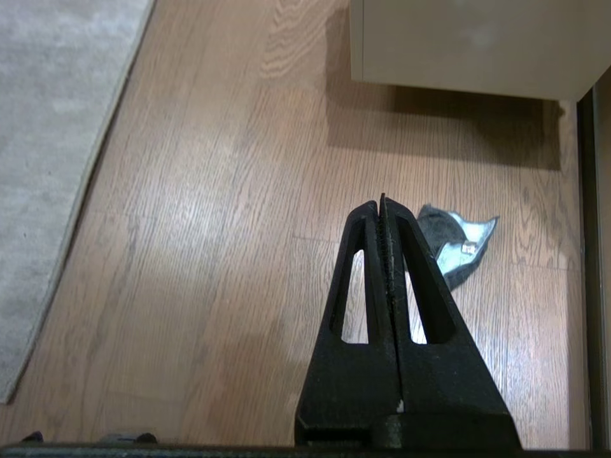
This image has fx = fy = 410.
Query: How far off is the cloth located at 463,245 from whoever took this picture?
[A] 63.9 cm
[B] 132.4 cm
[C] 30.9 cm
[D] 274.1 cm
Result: A
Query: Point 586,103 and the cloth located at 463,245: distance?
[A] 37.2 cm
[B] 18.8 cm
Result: A
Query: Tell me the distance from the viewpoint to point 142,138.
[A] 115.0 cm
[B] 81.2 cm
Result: B
